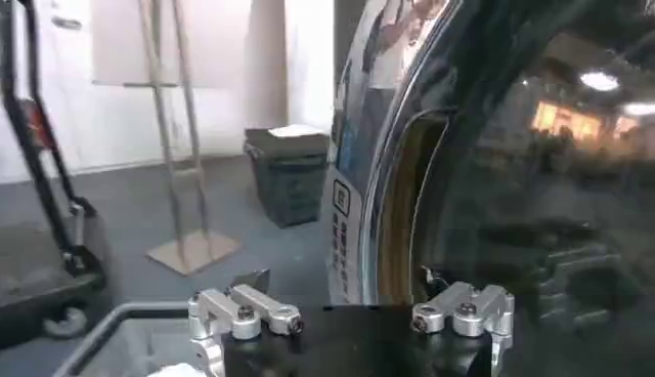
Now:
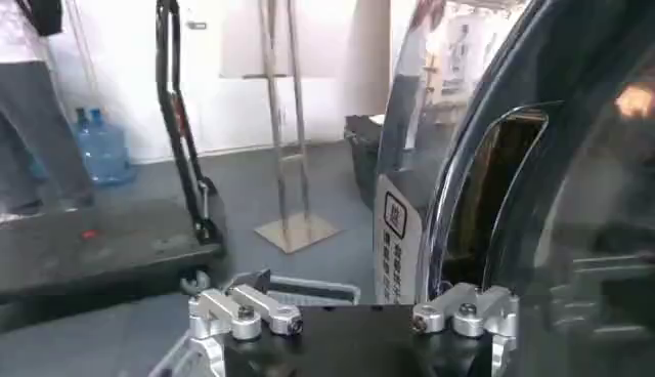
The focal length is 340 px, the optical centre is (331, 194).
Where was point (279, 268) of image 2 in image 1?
[178, 292]
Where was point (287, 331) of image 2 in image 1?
on the gripper
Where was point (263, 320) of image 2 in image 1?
on the gripper
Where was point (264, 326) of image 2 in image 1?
on the gripper
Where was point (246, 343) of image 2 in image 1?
on the gripper
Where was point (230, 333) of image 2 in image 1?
on the gripper
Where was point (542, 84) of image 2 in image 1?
moved
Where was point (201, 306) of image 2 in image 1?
on the gripper
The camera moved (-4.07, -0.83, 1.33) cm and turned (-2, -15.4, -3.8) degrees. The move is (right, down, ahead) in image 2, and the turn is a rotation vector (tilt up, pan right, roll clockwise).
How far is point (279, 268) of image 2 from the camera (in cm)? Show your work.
Same point in image 1: (178, 292)
Lens distortion: small
With the camera's turn undone = (178, 292) rotated by (2, 15.4, 3.8) degrees = (274, 266)
Disparity in x = 274 − 279 = -5 px, too small to triangulate
Depth by eye ≈ 129.4 cm
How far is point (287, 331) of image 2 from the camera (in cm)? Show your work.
Same point in image 1: it moves with the camera, so can't triangulate
Depth by eye ≈ 12.9 cm
